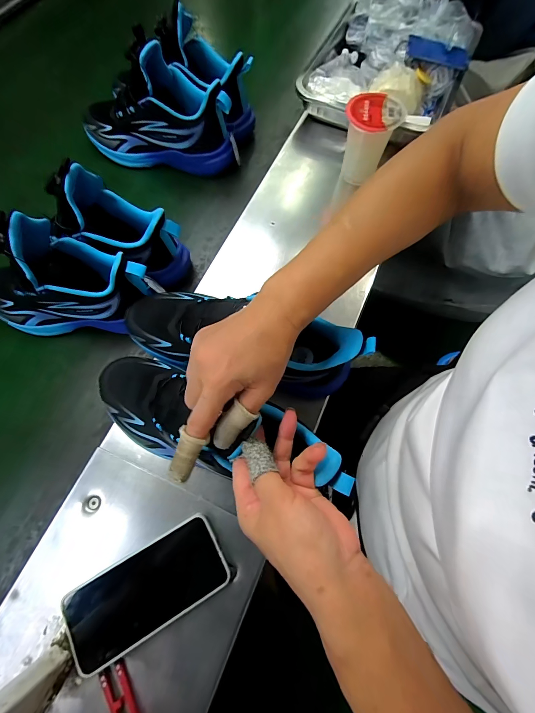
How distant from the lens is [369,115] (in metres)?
0.43

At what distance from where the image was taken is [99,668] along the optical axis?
289mm

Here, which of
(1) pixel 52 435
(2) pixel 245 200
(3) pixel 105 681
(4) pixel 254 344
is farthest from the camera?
(2) pixel 245 200

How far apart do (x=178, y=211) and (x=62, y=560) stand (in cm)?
51.9

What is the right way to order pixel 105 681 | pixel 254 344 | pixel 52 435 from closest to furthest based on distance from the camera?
pixel 254 344
pixel 105 681
pixel 52 435

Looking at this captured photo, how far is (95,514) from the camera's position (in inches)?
13.63

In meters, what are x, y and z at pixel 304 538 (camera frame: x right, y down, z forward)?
(0.023, 0.113, 0.187)

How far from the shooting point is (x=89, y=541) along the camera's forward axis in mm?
333

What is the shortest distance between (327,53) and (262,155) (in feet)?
0.92

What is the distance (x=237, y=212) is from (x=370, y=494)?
47.8 centimetres

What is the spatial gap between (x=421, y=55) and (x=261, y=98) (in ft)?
1.10

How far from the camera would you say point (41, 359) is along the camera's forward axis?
440 millimetres

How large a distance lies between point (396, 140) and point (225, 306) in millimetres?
478

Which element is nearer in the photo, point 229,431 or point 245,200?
point 229,431

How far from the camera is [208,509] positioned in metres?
0.35

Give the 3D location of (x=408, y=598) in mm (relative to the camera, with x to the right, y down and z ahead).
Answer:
(124, 212, 265)

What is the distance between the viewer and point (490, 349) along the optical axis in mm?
189

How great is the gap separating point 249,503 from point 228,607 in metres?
0.18

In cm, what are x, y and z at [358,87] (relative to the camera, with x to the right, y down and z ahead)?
(17.2, -50.7, 57.0)

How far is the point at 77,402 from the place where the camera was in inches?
16.37

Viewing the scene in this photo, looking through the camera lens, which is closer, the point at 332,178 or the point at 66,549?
the point at 66,549

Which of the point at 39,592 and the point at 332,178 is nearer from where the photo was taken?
the point at 39,592

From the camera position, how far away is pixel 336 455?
0.829 ft
